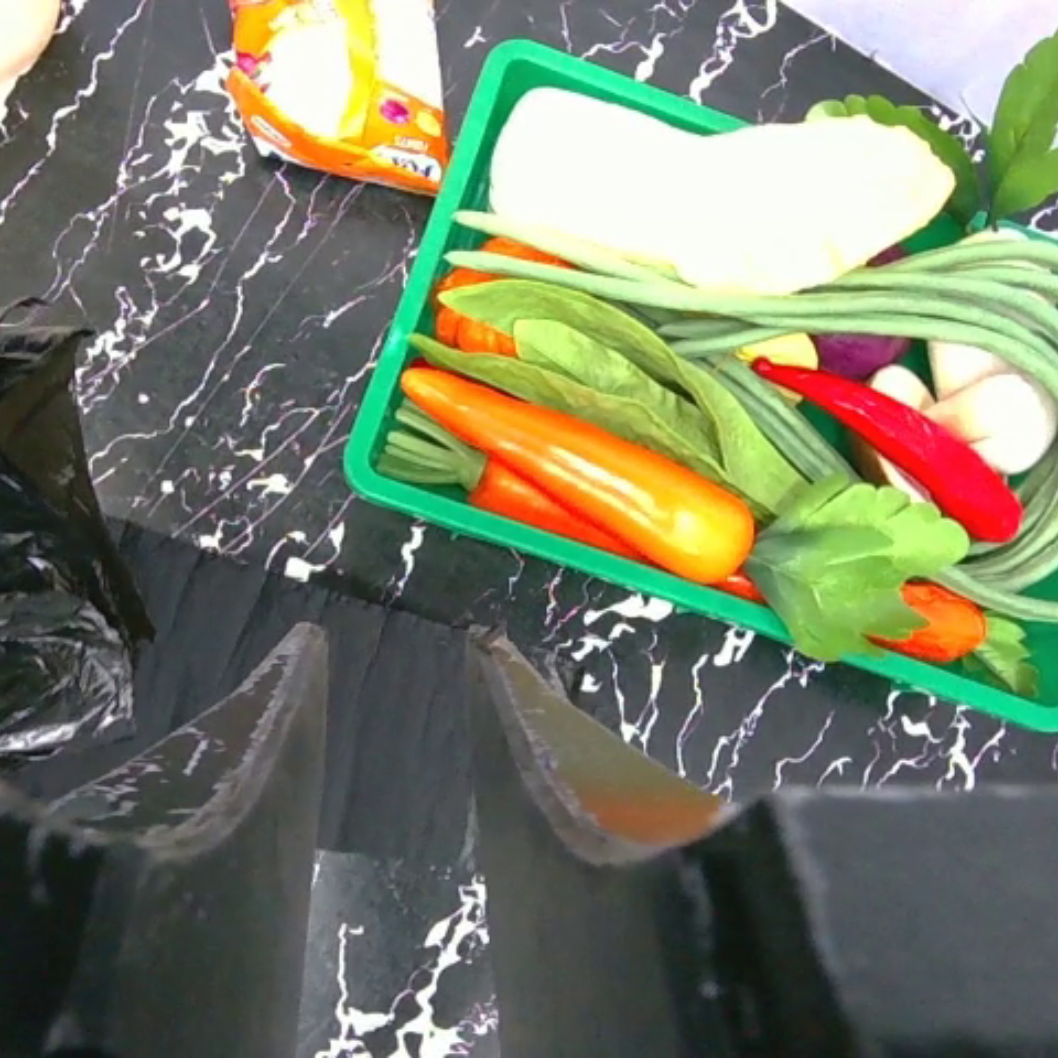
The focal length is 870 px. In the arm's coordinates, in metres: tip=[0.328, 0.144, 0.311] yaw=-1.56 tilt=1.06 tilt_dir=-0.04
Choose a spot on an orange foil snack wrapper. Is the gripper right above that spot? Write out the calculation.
Orange foil snack wrapper: pixel (336, 78)
Where the gripper would land: (359, 688)
Gap right in the image ≈ -0.014 m
Gap up in the image ≈ 0.307 m
Image right, in the arm's axes = (cos(yaw), sin(yaw)) = (cos(-1.56), sin(-1.56)) = (0.011, -1.000)
Image up, in the arm's axes = (-sin(yaw), cos(yaw)) = (1.000, 0.011)
Move = gap right · image right + gap up · image up = -0.014 · (0.011, -1.000) + 0.307 · (1.000, 0.011) = (0.307, 0.017) m
Goal = tip + move = (0.328, 0.144) + (0.307, 0.017) = (0.635, 0.161) m
Distance to move = √(0.307² + 0.017²) = 0.307 m
Lined up (within 0.02 m)? 0.307 ≥ 0.02, so no
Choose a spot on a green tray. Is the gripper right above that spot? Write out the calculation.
Green tray: pixel (521, 65)
Where the gripper would land: (359, 688)
Gap right in the image ≈ 0.079 m
Gap up in the image ≈ 0.306 m
Image right, in the arm's axes = (cos(yaw), sin(yaw)) = (cos(-1.56), sin(-1.56)) = (0.011, -1.000)
Image up, in the arm's axes = (-sin(yaw), cos(yaw)) = (1.000, 0.011)
Move = gap right · image right + gap up · image up = 0.079 · (0.011, -1.000) + 0.306 · (1.000, 0.011) = (0.307, -0.076) m
Goal = tip + move = (0.328, 0.144) + (0.307, -0.076) = (0.635, 0.068) m
Distance to move = √(0.307² + (-0.076)²) = 0.316 m
Lined up (within 0.02 m)? 0.316 ≥ 0.02, so no
